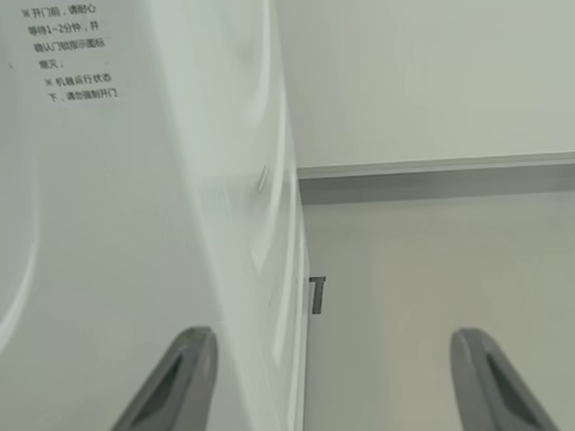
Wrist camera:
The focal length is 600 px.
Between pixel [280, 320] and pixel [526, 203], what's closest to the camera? Pixel [280, 320]
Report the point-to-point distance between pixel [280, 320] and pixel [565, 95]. 58.4 centimeters
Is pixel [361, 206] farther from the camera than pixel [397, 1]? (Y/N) Y
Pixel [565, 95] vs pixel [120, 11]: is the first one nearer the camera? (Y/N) N
